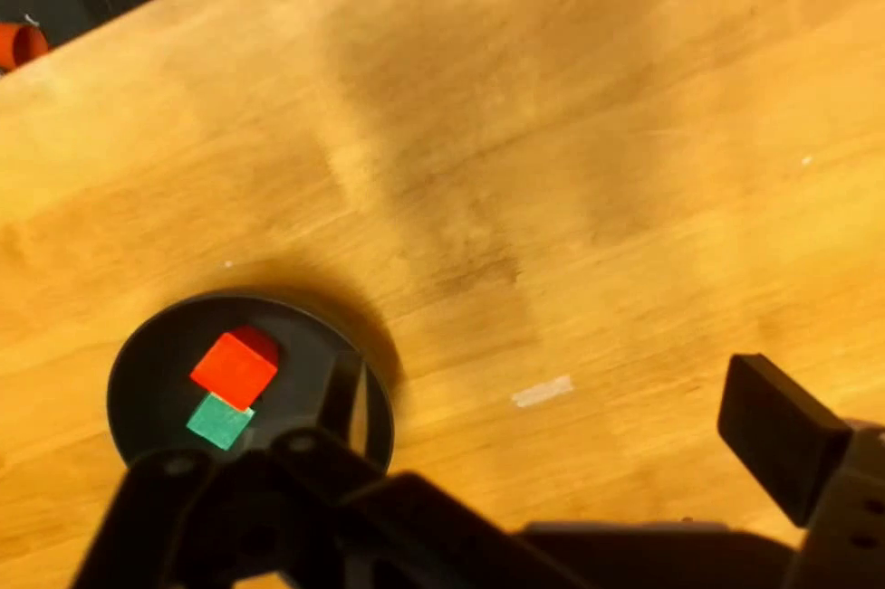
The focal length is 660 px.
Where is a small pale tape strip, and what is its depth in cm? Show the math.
Location: (542, 391)
Opposite edges: (512, 403), (571, 382)
Apparent size = sqrt((571 - 512)^2 + (403 - 382)^2) = 63 px
Real size: about 4.3 cm
Distance from the camera = focal length * real size / apparent size = 660 * 4.3 / 63 = 45.0 cm
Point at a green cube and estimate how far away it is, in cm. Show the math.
Location: (218, 422)
Opposite edges: (199, 407), (241, 432)
Apparent size = sqrt((241 - 199)^2 + (432 - 407)^2) = 49 px
Real size: about 3.3 cm
Distance from the camera = focal length * real size / apparent size = 660 * 3.3 / 49 = 44.4 cm
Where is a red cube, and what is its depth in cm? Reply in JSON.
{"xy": [235, 370], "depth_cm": 43.5}
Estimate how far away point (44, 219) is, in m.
0.43
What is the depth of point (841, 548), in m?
0.08
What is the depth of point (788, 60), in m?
0.37
